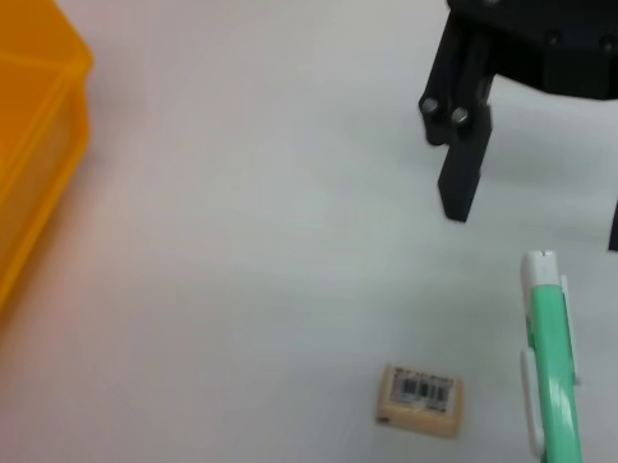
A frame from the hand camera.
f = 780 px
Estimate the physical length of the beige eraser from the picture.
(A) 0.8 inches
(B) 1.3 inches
(B) 1.3 inches

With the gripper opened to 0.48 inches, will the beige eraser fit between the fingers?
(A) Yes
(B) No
(B) No

